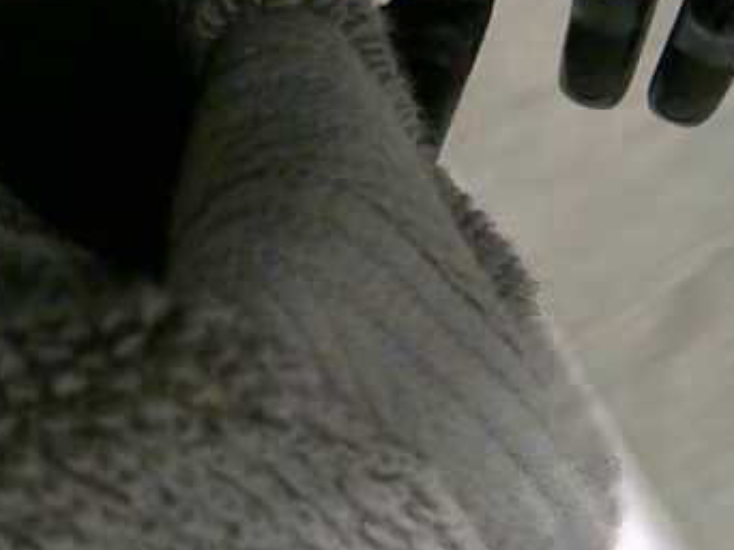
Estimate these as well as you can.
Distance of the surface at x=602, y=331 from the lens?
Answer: ~68.8 centimetres
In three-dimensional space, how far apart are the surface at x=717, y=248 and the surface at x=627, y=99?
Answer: ~14.8 centimetres
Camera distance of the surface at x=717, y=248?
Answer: ~63.9 centimetres
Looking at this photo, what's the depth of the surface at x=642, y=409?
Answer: ~65.4 centimetres
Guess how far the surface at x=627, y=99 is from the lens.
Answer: ~70.8 centimetres
